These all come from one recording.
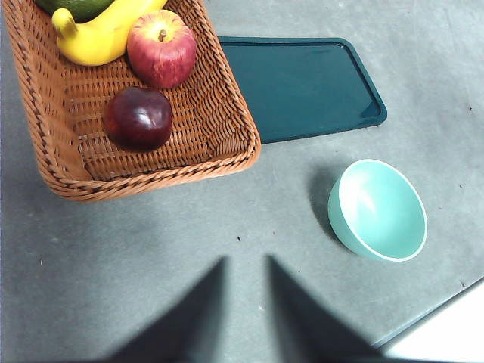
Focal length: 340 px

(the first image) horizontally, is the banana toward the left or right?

left

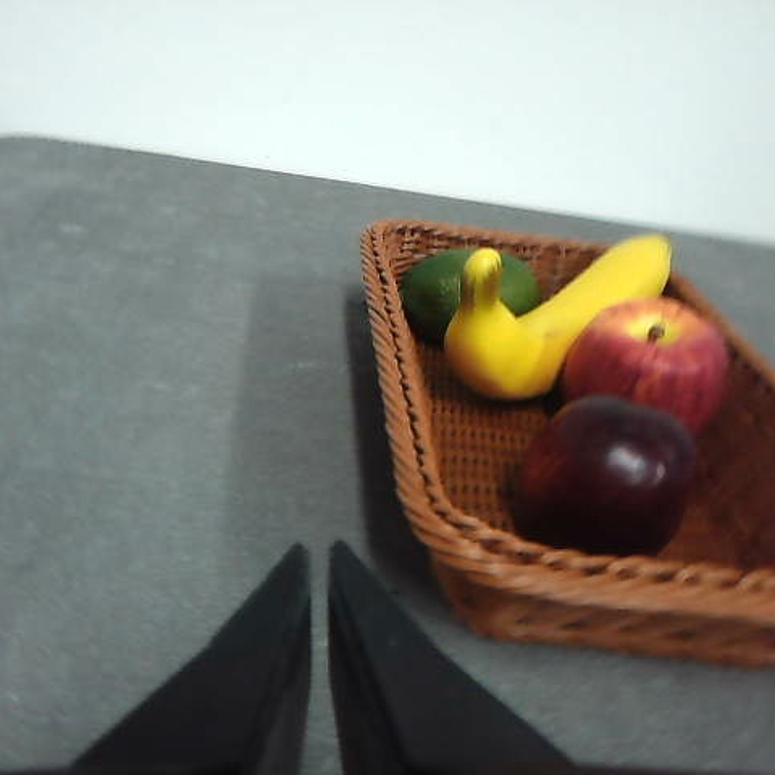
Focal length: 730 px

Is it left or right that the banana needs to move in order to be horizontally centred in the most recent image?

left

